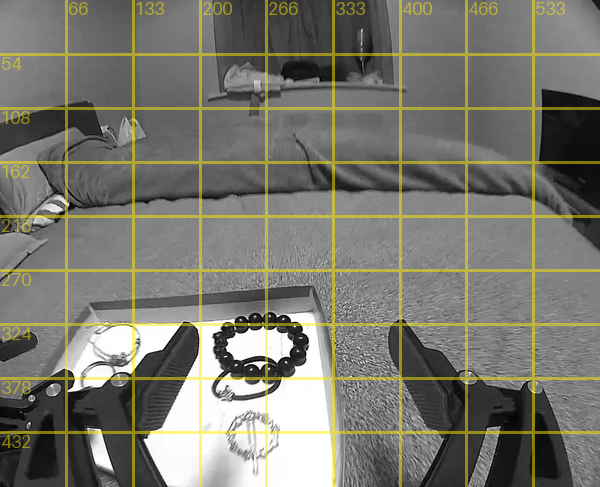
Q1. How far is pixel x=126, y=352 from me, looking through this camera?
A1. 8.8 inches

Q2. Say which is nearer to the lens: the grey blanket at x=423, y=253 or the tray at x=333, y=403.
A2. the tray

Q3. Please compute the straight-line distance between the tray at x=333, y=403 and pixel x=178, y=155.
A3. 30.6 inches

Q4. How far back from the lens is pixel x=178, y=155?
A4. 28.1 inches

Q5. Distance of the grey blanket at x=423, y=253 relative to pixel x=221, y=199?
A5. 18.2 inches

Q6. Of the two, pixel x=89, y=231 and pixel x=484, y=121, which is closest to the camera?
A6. pixel x=89, y=231

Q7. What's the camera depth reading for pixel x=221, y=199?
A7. 23.9 inches

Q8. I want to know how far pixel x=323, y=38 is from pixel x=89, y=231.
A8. 103.4 inches

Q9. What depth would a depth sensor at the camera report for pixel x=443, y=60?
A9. 61.9 inches

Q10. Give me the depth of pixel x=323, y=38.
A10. 80.0 inches

